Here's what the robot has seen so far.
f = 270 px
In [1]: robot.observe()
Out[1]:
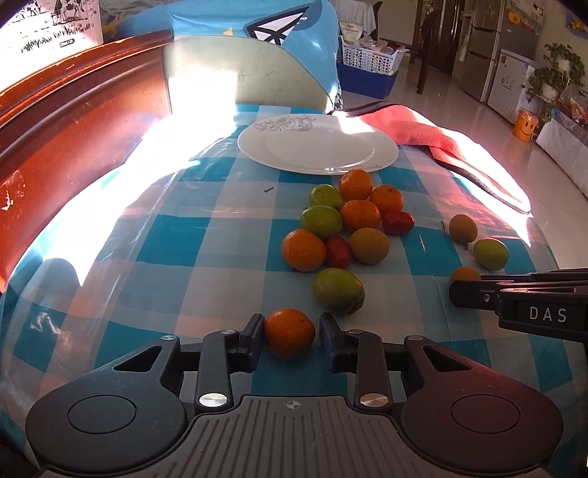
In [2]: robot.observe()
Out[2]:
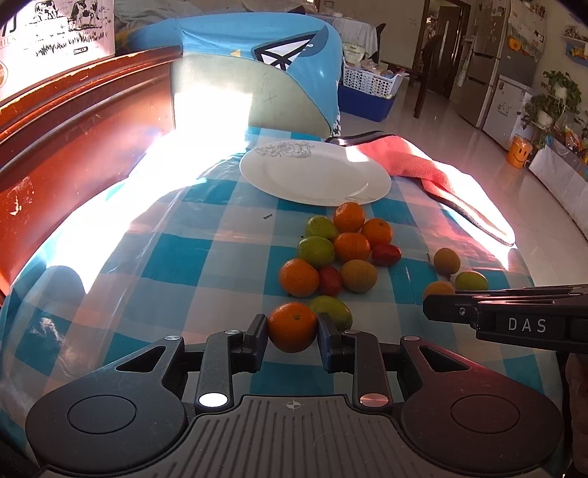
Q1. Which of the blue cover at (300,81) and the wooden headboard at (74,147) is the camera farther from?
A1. the blue cover

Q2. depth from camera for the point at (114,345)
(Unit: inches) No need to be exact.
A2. ~7 in

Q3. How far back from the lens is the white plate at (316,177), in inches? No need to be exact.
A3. ~14 in

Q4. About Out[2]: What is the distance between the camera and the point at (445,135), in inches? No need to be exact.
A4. ~72 in

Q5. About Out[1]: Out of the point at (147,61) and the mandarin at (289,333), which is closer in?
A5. the mandarin at (289,333)

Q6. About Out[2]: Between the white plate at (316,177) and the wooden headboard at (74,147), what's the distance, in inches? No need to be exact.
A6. ~13 in

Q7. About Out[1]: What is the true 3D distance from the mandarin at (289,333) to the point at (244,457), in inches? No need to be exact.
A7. ~4 in

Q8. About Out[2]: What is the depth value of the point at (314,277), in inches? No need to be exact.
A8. ~8 in

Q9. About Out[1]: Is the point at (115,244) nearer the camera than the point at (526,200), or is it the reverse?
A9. the point at (115,244)

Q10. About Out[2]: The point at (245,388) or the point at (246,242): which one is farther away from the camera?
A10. the point at (246,242)

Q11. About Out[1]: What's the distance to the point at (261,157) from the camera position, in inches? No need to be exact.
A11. ~11 in

